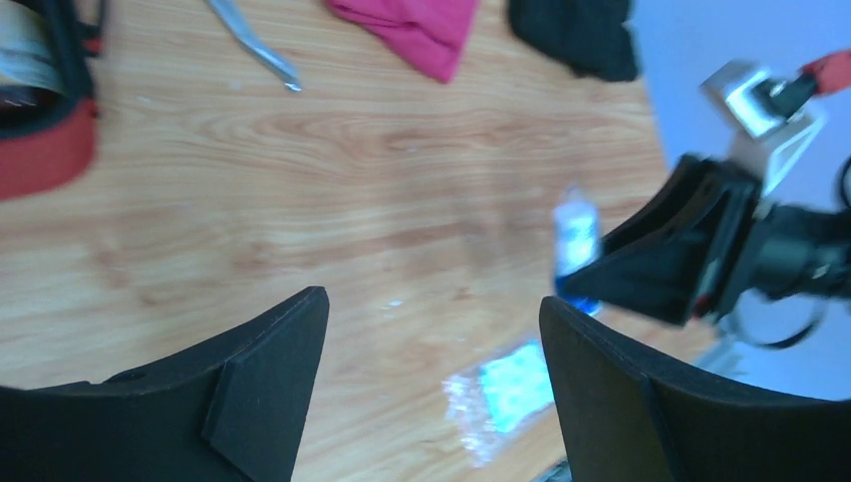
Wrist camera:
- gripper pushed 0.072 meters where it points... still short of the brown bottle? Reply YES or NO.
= YES.
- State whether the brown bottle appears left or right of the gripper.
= left
